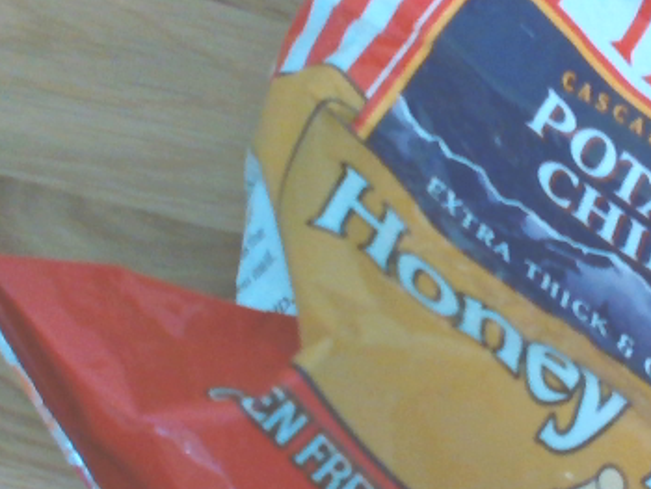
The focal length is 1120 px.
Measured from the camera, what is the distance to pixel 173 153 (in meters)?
0.216

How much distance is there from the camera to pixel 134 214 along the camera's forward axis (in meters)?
0.208

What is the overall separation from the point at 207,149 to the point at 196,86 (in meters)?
0.014

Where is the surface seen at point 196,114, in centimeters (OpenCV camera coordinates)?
(-2.5, -2.5, 22.1)

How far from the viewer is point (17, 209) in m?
0.201

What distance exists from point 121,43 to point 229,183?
35 millimetres

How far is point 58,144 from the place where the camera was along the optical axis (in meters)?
0.209

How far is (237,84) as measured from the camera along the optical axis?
0.227 m

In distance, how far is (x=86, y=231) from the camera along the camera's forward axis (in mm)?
203

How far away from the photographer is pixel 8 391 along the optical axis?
0.186 meters

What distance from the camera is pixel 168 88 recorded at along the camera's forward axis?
222 mm

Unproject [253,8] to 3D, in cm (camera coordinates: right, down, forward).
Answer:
(-1.5, -4.8, 23.7)

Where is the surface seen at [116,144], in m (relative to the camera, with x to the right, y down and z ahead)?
(-0.039, -0.019, 0.213)

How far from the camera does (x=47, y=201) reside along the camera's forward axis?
0.204m
